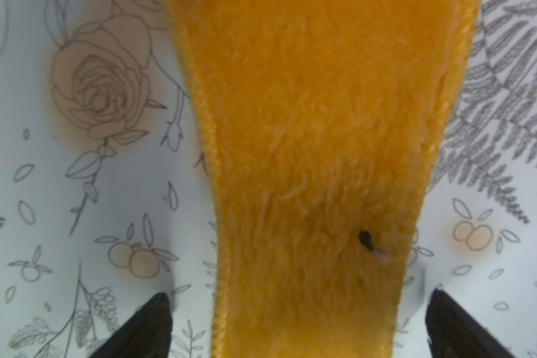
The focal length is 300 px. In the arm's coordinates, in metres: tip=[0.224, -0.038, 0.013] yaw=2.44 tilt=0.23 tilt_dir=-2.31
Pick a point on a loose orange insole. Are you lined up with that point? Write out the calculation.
Loose orange insole: at (309, 103)
Going straight down, the gripper lands at: (298, 308)
Offset right in the image ≈ 0.002 m
Offset up in the image ≈ 0.062 m
Image right, in the arm's axes = (cos(yaw), sin(yaw)) = (cos(2.44), sin(2.44)) = (-0.764, 0.645)
Image up, in the arm's axes = (-sin(yaw), cos(yaw)) = (-0.645, -0.764)
Move = offset right × image right + offset up × image up = 0.002 × (-0.764, 0.645) + 0.062 × (-0.645, -0.764) = (-0.042, -0.046) m
Goal = tip + move = (0.224, -0.038) + (-0.042, -0.046) = (0.182, -0.084) m
Length of the move = √((-0.042)² + (-0.046)²) = 0.062 m
Lined up (within 0.02 m)? 0.062 ≥ 0.02, so no
